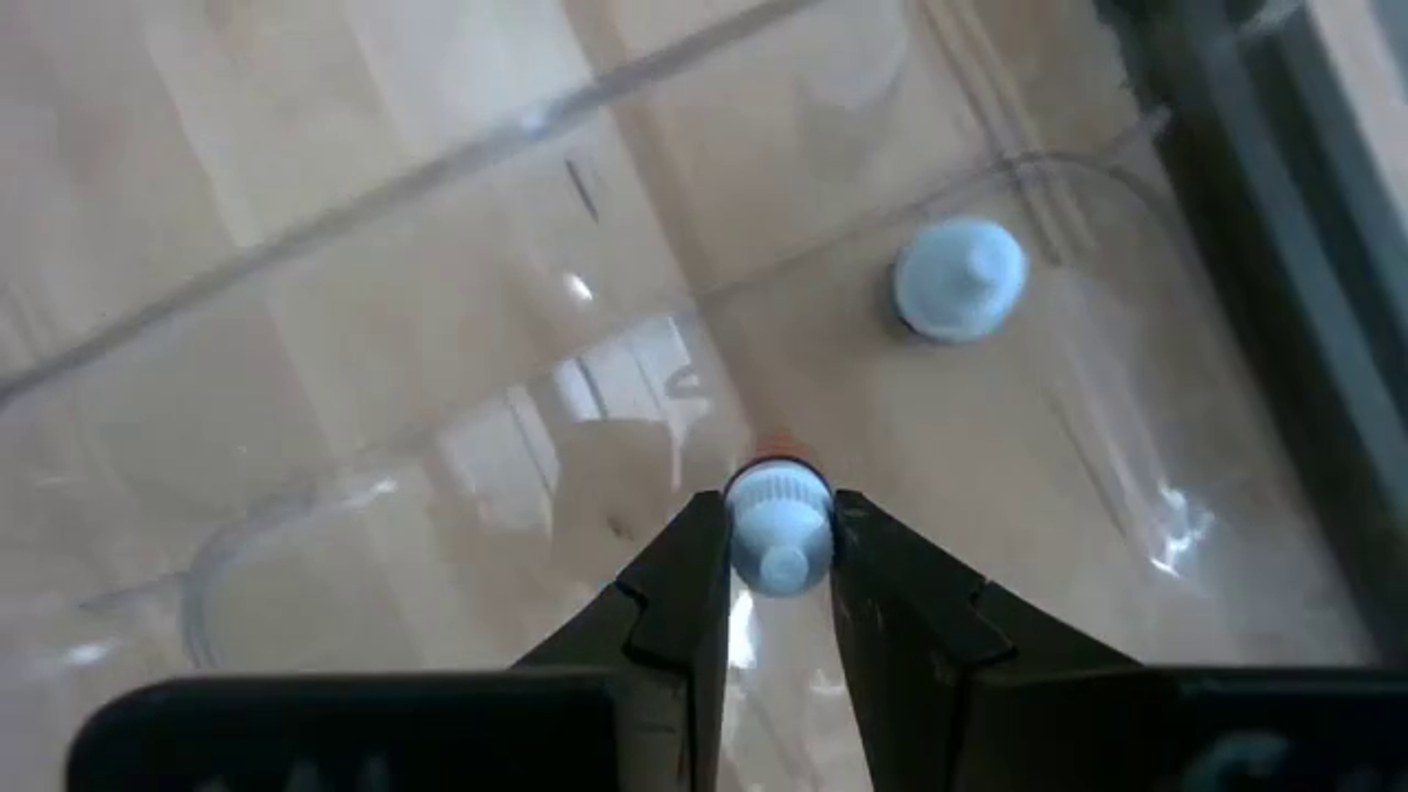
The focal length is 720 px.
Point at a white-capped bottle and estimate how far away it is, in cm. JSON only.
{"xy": [775, 529], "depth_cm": 9.5}
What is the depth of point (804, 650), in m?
0.15
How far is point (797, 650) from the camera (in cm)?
14.9
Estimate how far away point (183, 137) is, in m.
0.16
